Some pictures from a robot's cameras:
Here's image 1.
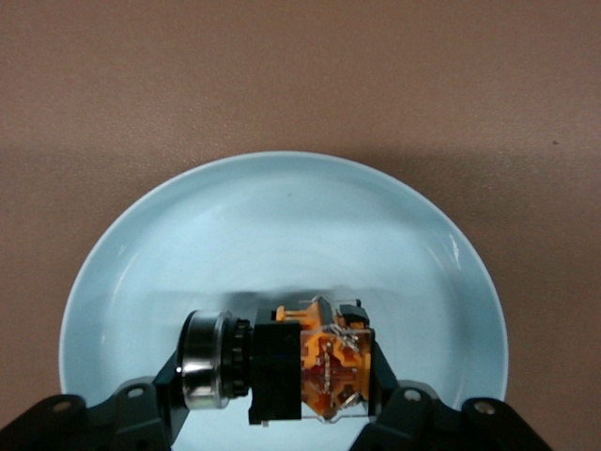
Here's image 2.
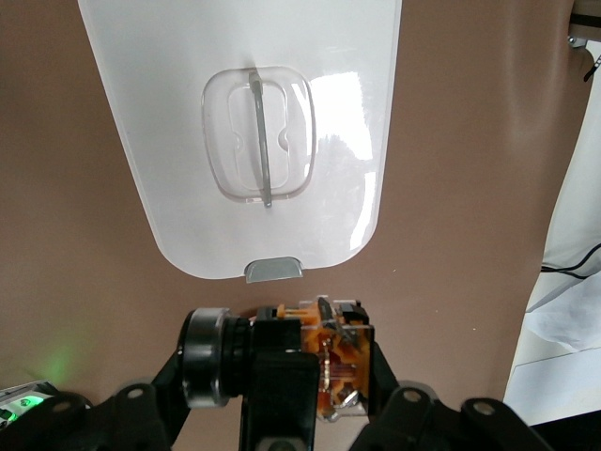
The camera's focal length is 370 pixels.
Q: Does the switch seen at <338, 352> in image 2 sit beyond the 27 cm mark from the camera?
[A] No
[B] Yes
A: A
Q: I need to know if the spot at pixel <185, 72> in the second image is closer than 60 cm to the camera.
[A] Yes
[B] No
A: A
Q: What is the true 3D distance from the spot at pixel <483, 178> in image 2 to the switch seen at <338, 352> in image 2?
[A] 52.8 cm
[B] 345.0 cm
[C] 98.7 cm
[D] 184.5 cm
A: A
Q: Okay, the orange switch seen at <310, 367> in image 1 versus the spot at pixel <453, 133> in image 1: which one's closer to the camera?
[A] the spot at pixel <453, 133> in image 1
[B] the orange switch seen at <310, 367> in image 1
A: B
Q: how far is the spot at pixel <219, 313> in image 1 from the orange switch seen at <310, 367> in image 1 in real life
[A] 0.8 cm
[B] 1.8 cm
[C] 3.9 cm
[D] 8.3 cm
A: C
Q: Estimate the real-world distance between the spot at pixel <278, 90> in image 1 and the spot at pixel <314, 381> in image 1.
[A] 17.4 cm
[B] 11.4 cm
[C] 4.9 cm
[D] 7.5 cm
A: B
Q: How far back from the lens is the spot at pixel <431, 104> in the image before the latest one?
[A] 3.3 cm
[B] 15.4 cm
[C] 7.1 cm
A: B
